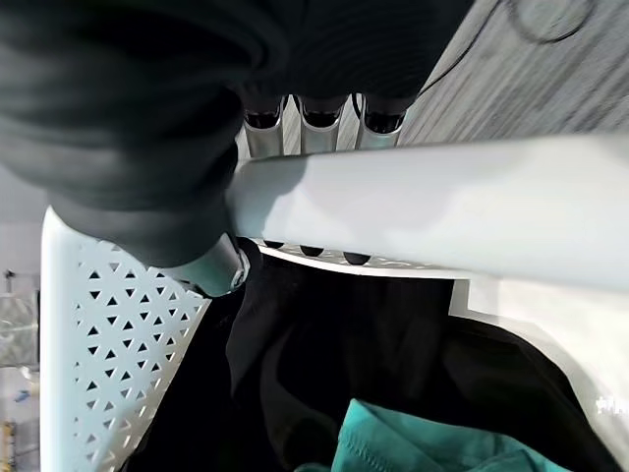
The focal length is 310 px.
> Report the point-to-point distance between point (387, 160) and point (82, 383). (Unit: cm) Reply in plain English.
I'd say 17.4 cm.
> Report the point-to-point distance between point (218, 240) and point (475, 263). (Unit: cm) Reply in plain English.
I'd say 6.2 cm.
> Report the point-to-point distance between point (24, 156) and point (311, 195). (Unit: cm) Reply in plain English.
I'd say 5.8 cm.
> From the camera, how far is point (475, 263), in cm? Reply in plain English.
Somewhere near 7.2 cm.
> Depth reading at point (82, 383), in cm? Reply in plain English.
The camera is 15.3 cm from point (82, 383).
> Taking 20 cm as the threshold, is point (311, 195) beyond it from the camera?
No.
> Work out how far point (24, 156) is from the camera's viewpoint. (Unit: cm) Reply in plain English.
About 4.7 cm.
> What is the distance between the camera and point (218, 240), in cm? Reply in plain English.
8.0 cm.
